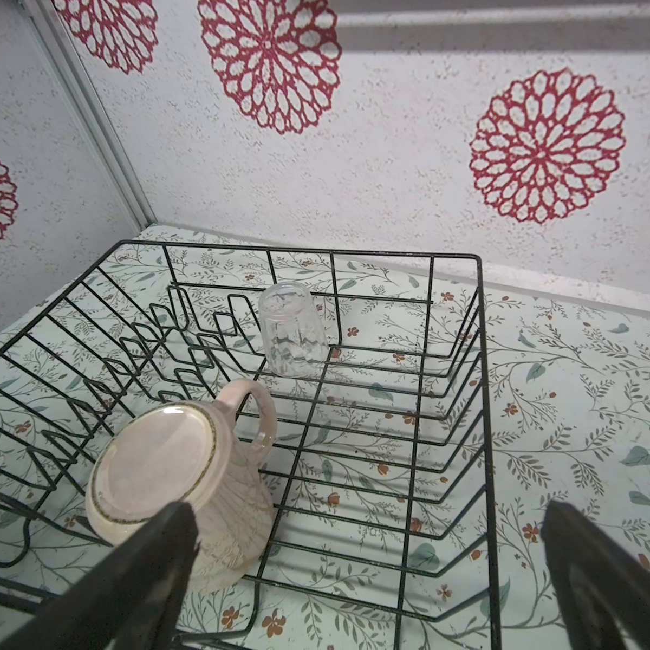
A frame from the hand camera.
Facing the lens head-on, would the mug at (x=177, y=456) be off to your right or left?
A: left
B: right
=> B
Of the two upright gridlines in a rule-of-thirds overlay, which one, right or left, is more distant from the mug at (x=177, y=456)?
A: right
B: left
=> A
